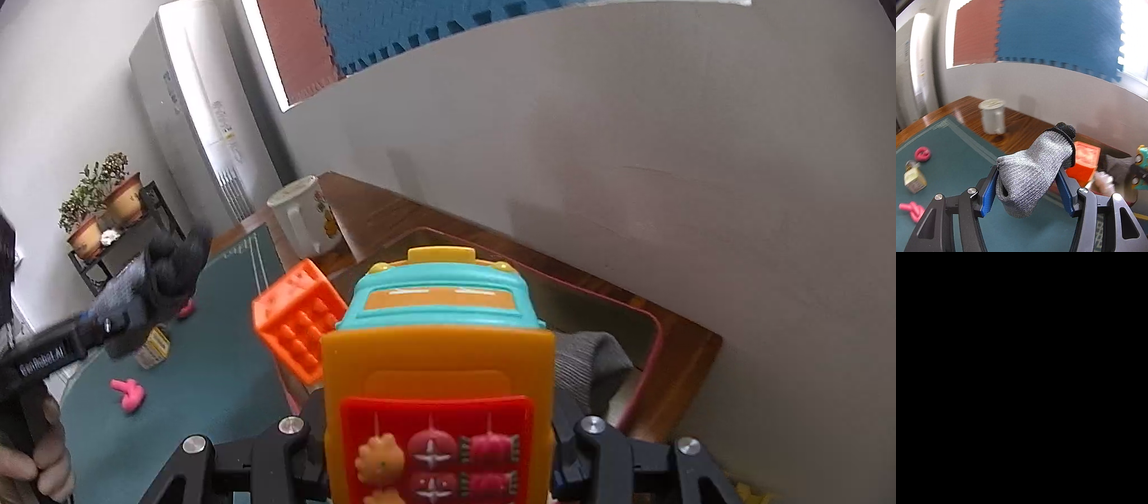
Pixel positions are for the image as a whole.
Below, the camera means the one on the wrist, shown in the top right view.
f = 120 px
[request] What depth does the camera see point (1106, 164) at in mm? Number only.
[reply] 237
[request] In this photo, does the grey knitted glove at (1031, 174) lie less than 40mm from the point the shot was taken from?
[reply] Nope
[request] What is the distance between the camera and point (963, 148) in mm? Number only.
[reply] 336
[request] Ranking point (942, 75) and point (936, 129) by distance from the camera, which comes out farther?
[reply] point (942, 75)
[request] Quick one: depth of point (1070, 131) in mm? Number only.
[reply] 120
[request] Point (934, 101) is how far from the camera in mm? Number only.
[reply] 1079
